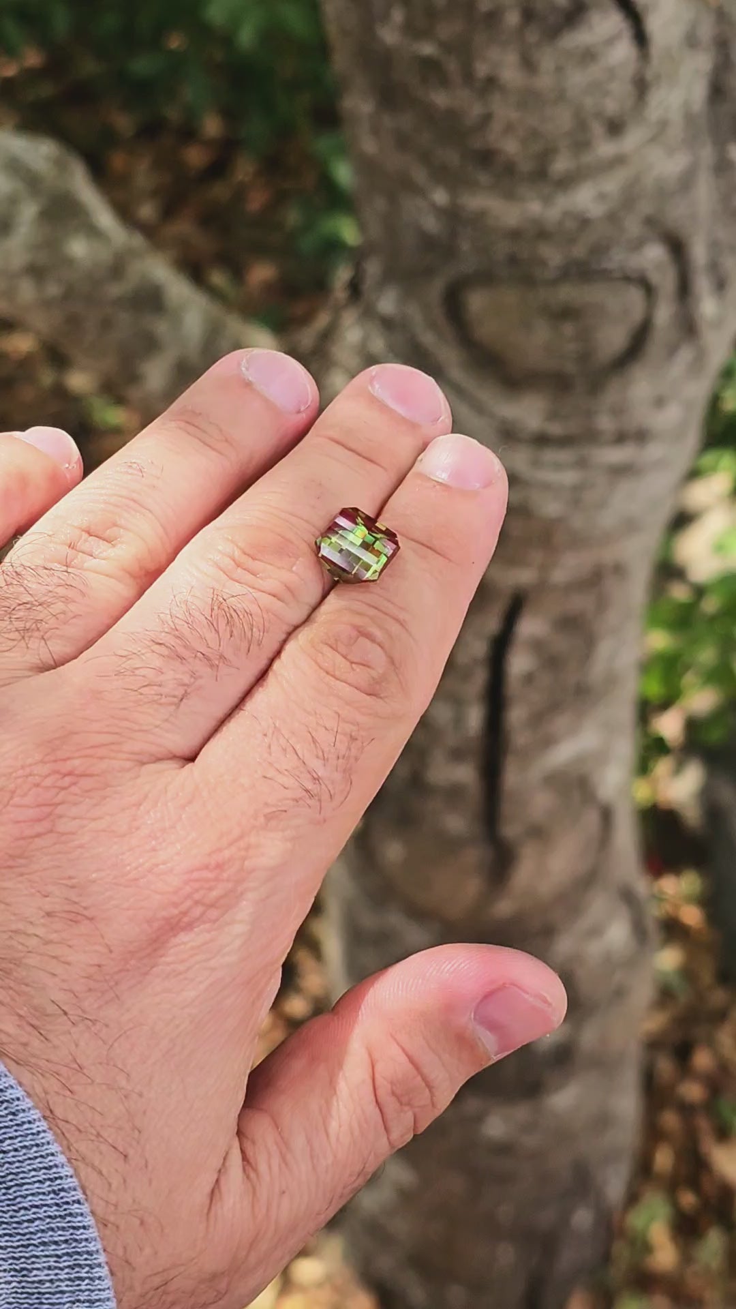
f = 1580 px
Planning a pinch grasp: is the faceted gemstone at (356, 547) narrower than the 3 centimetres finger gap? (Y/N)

Y

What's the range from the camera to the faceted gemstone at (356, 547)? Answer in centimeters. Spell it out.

Twenty-nine centimetres

